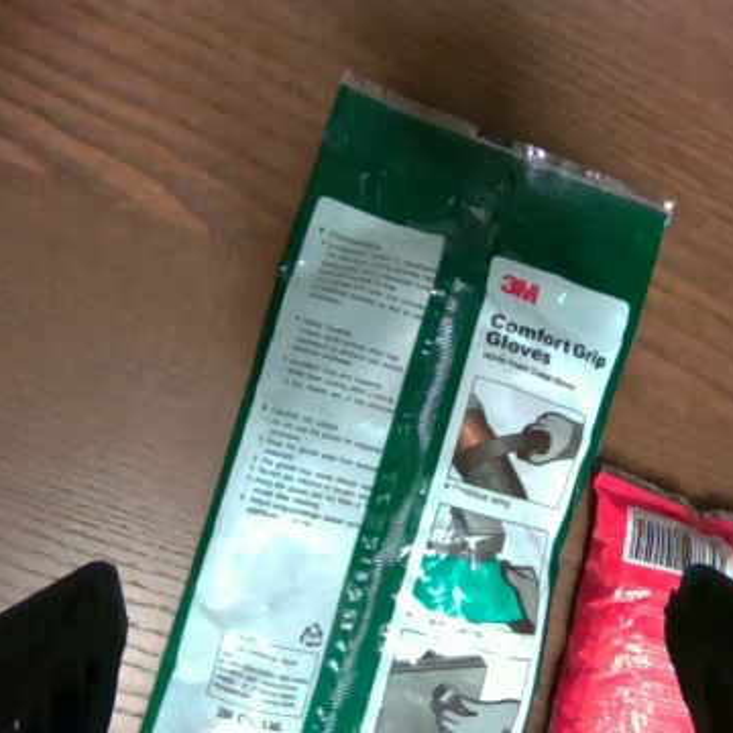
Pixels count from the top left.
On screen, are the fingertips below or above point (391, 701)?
above

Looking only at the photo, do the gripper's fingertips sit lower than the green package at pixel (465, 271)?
yes

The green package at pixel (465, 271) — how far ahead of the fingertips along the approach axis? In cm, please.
16.7

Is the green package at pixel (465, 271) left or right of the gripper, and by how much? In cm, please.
2.8 right

